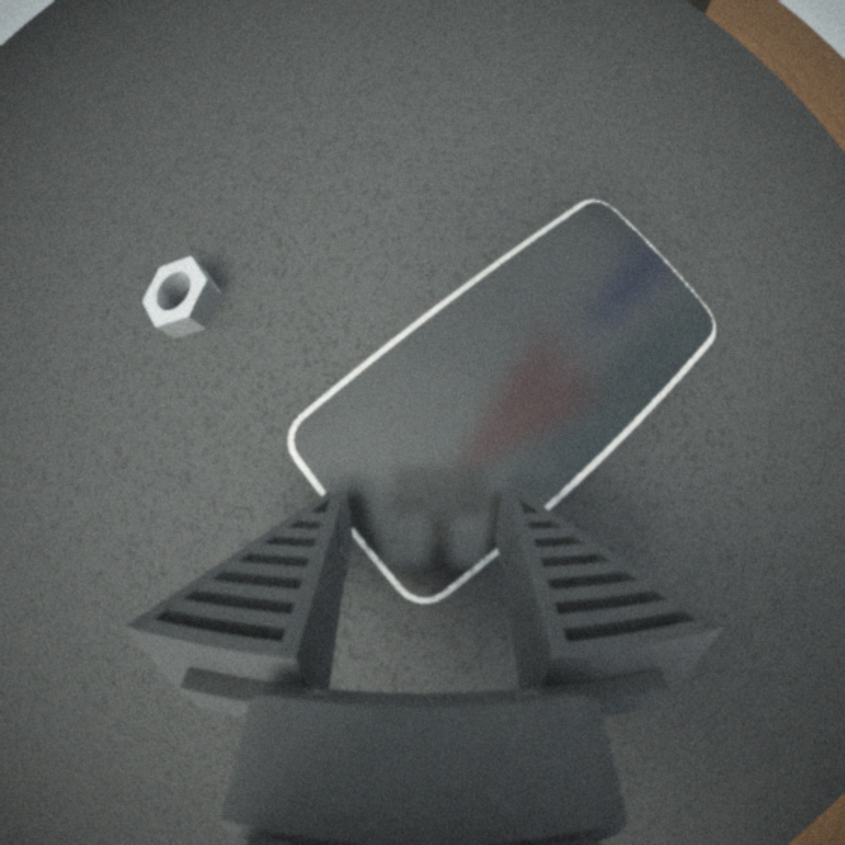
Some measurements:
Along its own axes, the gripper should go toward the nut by 10 cm left and 6 cm up.
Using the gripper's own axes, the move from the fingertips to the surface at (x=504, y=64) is 4 cm right, 17 cm up and 14 cm forward.
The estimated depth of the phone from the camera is 13 cm.
